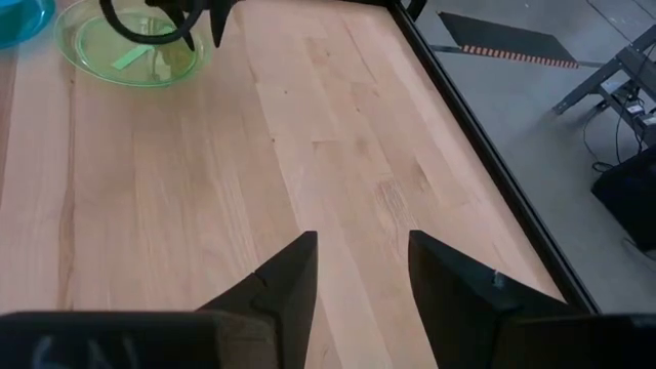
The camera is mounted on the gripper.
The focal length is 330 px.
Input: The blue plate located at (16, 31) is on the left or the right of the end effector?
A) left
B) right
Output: A)
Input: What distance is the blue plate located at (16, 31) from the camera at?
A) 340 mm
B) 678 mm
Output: A)
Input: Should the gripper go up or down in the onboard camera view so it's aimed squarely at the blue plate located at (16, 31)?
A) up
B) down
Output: A)
